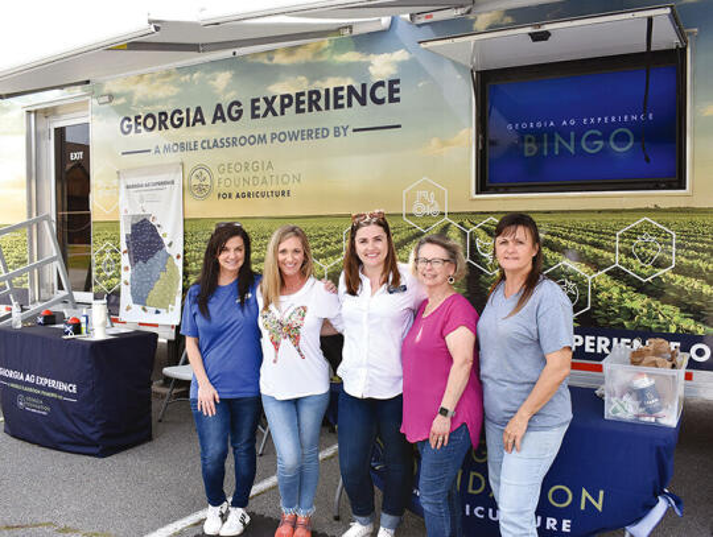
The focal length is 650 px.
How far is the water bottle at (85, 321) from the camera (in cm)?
406.1
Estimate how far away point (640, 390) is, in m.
2.34
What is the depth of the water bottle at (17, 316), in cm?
431.2
